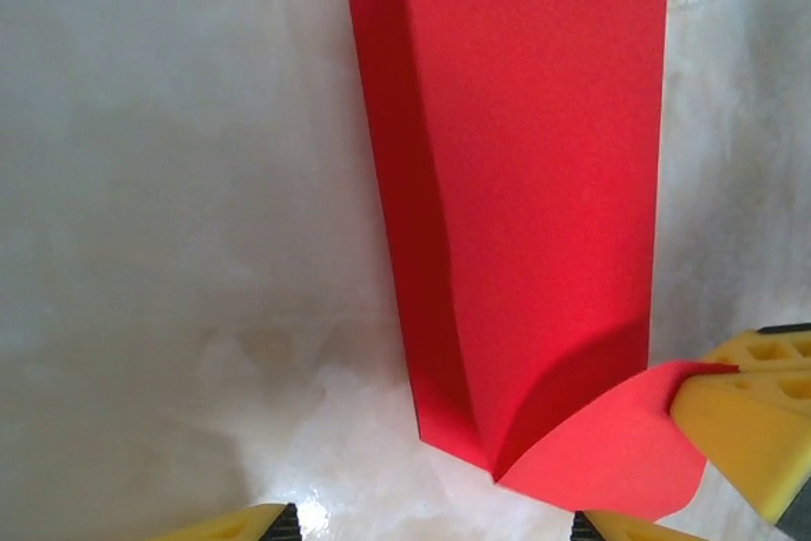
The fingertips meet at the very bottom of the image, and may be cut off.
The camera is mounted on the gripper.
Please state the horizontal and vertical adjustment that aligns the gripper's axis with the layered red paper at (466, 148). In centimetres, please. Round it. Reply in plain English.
Shift 1 centimetre right and 6 centimetres up.
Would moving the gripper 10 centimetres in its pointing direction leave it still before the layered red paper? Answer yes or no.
No.
